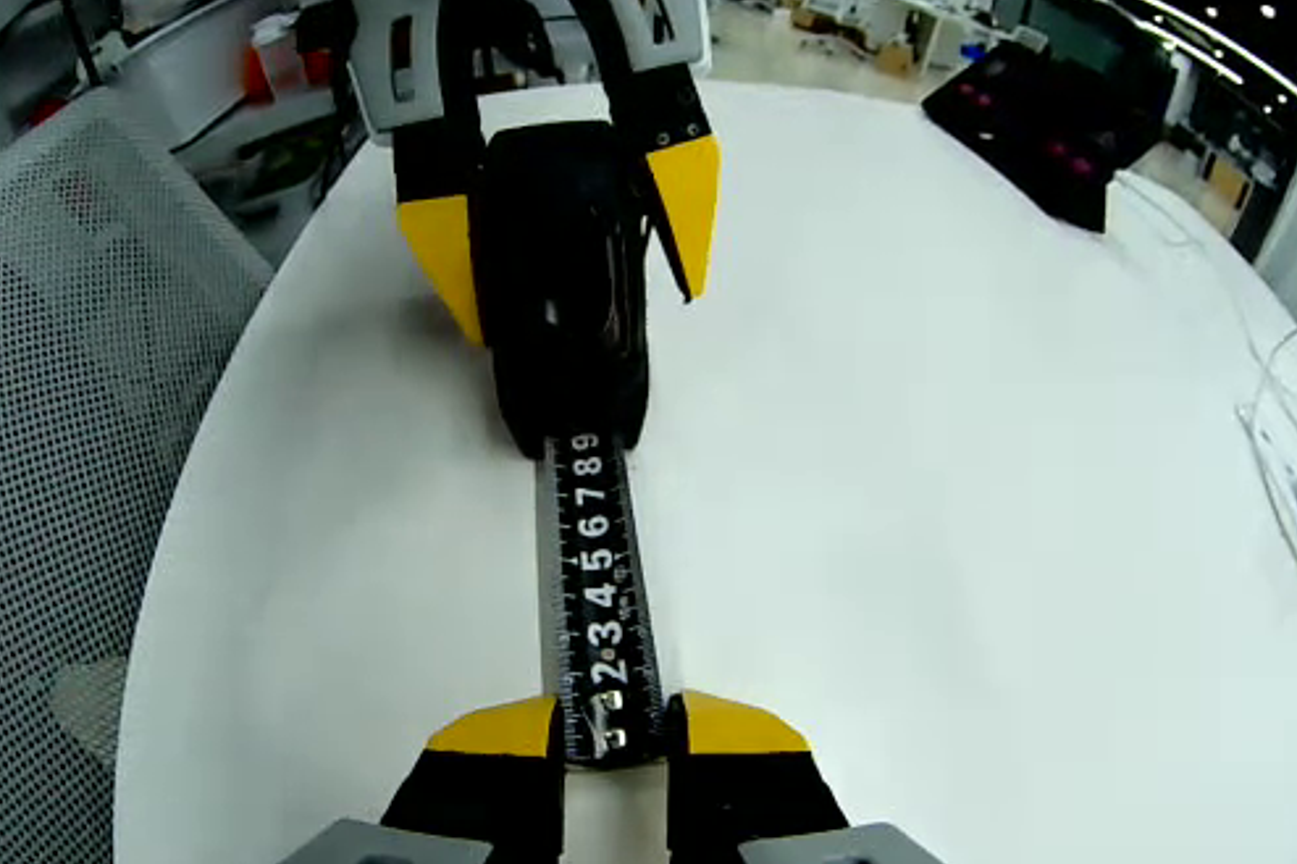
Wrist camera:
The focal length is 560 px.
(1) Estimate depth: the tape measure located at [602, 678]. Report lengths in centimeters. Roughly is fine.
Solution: It's about 12 cm away.
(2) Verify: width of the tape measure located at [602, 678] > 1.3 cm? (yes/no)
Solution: yes
